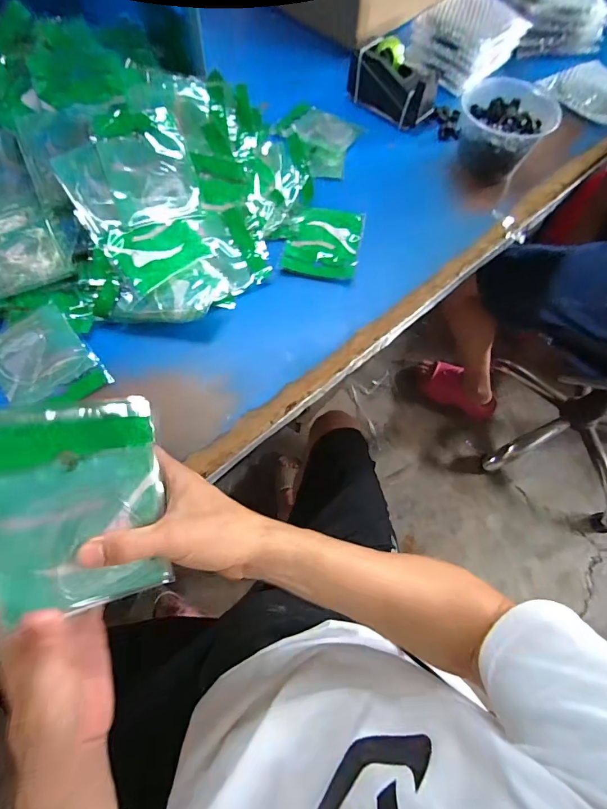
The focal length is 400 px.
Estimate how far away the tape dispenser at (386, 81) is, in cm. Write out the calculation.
Edges: (351, 56), (432, 112)
Physical size: about 16.5 cm
Size in the image = sqrt((432 - 351)^2 + (112 - 56)^2) = 98 px
Depth = focal length * physical size / size in the image = 400 * 16.5 / 98 = 67.3 cm
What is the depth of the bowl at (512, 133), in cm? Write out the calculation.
Edges: (495, 76), (495, 183)
Physical size: about 16.7 cm
Size in the image = 183 - 76 = 107 px
Depth = focal length * physical size / size in the image = 400 * 16.7 / 107 = 62.4 cm
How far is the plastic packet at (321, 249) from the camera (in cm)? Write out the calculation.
Edges: (286, 237), (358, 251)
Physical size: about 10.5 cm
Size in the image = sqrt((358 - 286)^2 + (251 - 237)^2) = 73 px
Depth = focal length * physical size / size in the image = 400 * 10.5 / 73 = 57.5 cm
